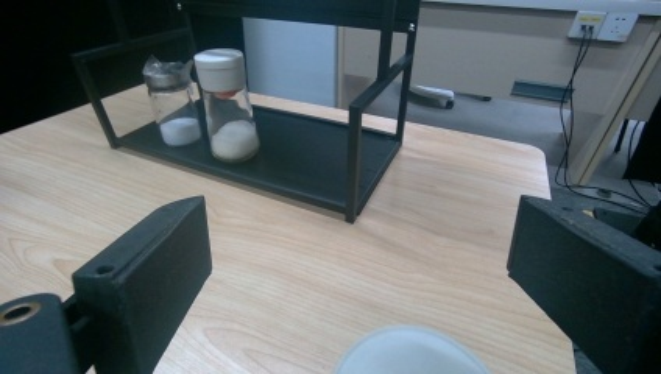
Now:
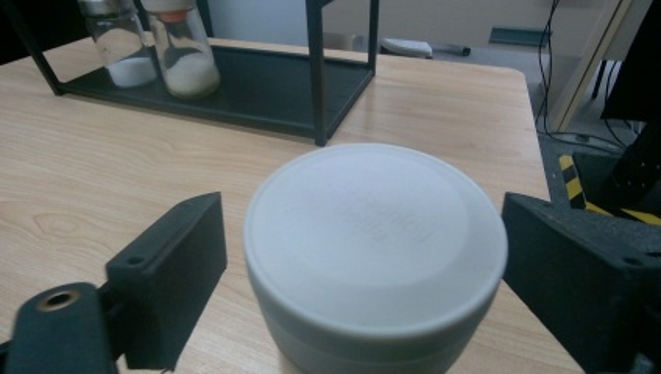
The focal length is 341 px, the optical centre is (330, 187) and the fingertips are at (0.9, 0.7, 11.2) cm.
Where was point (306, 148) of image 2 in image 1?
[337, 224]
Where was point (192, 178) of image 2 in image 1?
[233, 248]
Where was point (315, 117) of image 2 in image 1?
[348, 197]
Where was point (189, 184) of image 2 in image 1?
[230, 255]
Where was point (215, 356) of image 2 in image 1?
out of view
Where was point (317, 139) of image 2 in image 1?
[347, 216]
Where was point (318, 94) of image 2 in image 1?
[350, 177]
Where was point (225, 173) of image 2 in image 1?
[263, 246]
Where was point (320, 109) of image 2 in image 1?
[353, 189]
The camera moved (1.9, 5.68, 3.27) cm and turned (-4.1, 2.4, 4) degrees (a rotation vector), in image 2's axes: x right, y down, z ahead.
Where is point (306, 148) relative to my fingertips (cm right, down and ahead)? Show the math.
Same point in image 1: (337, 224)
Lens distortion: small
With the camera's turn undone = (337, 224) rotated by (4.1, -2.4, -4) degrees = (324, 199)
Shift in y = 199 - 148 = 51 px
Pixels from centre = 199 - 187 = 12 px
Depth = (focal length · move down - pixels from centre · move ahead) / shift = (341 · 5.68 - 12 · 3.27) / 51 = (1936.88 - 39.24) / 51 = 1897.64 / 51 = 37.2 cm
Right of the camera = (x - centre x) · depth / focal length = (306 - 330) · 37.2 / 341 = -2.6 cm
Down from the camera = (y - centre y) · depth / focal length = (148 - 187) · 37.2 / 341 = -4.3 cm
From the fingertips = (right, down, depth) - fingertips = (-2.6, -4.3, 37.2) - (0.9, 0.7, 11.2) = (-3.5, -5.0, 26.0) cm
Is that point where the fingertips would close? no
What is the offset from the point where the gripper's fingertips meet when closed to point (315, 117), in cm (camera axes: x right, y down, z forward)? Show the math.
Same point in image 1: (348, 197)
Lens distortion: small
With the camera's turn undone = (348, 197) rotated by (4.1, -2.4, -4) degrees = (334, 172)
Shift in y = 172 - 117 = 55 px
Pixels from centre = 172 - 187 = -15 px
Depth = (focal length · move down - pixels from centre · move ahead) / shift = (341 · 5.68 - (-15) · 3.27) / 55 = (1936.88 - (-49.05)) / 55 = 1985.93 / 55 = 36.1 cm
Right of the camera = (x - centre x) · depth / focal length = (315 - 330) · 36.1 / 341 = -1.6 cm
Down from the camera = (y - centre y) · depth / focal length = (117 - 187) · 36.1 / 341 = -7.4 cm
From the fingertips = (right, down, depth) - fingertips = (-1.6, -7.4, 36.1) - (0.9, 0.7, 11.2) = (-2.5, -8.1, 24.9) cm
Is that point where the fingertips would close? no
